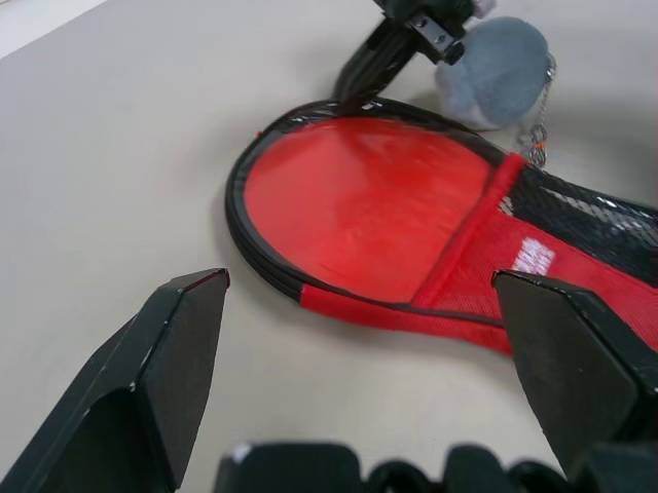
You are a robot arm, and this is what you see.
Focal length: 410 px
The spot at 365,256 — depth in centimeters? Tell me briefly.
Somewhere near 23.5 cm.
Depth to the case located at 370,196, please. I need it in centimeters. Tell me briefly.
26.5 cm or so.
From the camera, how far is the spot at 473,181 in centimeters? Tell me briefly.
26.8 cm.
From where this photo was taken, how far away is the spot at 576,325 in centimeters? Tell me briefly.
7.3 cm.
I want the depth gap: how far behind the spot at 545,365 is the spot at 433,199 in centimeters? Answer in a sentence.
The spot at 433,199 is farther by 18.2 cm.
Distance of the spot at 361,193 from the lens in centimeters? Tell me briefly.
Maybe 26.8 cm.
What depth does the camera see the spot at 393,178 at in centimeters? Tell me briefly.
27.5 cm or so.
